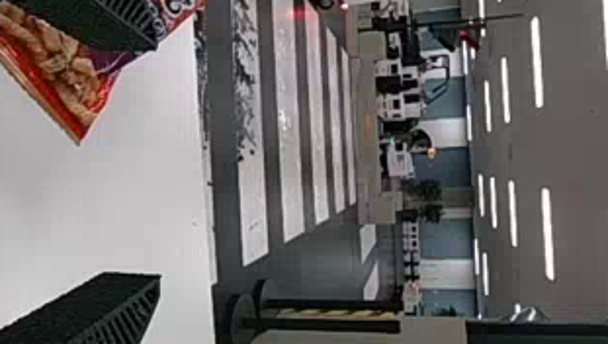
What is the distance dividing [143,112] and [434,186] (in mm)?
12319

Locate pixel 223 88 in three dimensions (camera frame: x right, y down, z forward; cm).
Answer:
(-44.4, -46.3, 236.4)

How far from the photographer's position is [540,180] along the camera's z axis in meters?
6.008

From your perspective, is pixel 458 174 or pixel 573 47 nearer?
pixel 573 47

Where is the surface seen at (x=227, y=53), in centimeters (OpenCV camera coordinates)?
(-43.4, -67.6, 241.7)

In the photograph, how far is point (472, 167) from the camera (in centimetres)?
1169.3

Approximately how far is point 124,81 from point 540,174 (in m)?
6.599

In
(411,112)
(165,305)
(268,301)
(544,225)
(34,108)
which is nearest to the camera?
(34,108)

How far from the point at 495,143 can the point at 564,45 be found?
4.665 meters

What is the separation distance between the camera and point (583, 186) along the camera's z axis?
4.394 meters

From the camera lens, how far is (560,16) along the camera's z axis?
15.643 ft

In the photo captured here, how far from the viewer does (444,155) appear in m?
11.987

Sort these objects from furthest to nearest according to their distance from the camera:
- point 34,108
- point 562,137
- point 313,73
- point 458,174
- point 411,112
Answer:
point 458,174
point 411,112
point 562,137
point 313,73
point 34,108

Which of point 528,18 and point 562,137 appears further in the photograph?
point 528,18

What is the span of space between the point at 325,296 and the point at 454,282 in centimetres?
892.8

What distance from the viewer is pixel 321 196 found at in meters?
4.333

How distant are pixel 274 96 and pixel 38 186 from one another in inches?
111.54

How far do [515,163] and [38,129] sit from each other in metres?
8.243

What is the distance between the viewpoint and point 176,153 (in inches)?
21.83

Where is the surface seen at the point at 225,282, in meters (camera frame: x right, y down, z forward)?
(-0.415, 0.588, 2.287)

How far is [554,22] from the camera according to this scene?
498.1 cm

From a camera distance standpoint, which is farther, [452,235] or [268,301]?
[452,235]

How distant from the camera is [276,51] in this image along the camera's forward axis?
3.243 m
